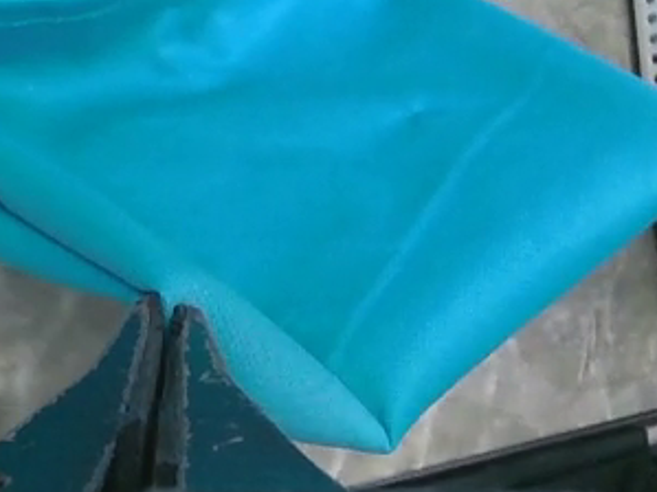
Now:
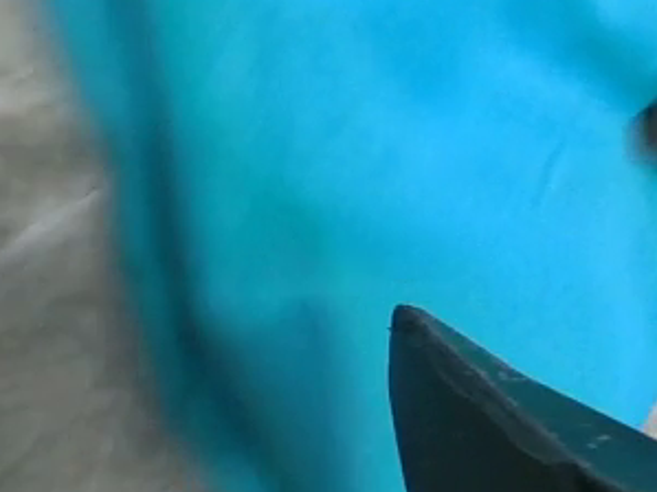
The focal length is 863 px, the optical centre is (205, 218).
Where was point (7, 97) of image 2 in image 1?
out of view
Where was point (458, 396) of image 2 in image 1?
on the gripper
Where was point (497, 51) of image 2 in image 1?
out of view
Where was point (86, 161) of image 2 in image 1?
out of view
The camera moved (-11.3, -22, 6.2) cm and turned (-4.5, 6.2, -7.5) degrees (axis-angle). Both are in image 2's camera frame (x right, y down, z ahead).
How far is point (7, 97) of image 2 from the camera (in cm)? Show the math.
In image 1: out of view, so can't triangulate
Depth by eye ~ 15.7 cm
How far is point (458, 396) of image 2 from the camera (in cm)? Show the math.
In image 1: it moves with the camera, so can't triangulate
Depth by eye ~ 10.6 cm
